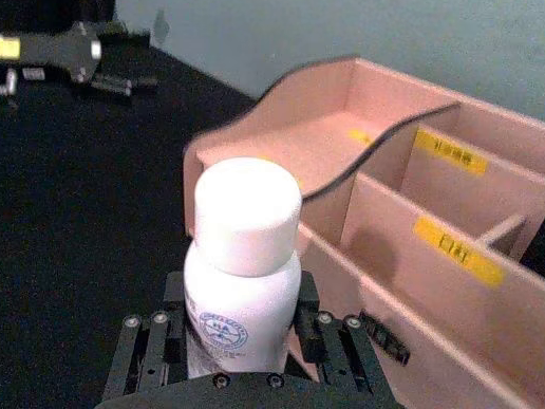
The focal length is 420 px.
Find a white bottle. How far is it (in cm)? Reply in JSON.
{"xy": [242, 265], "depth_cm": 12.2}
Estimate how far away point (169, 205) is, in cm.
41.3
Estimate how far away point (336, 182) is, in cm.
27.2
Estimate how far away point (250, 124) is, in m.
0.355
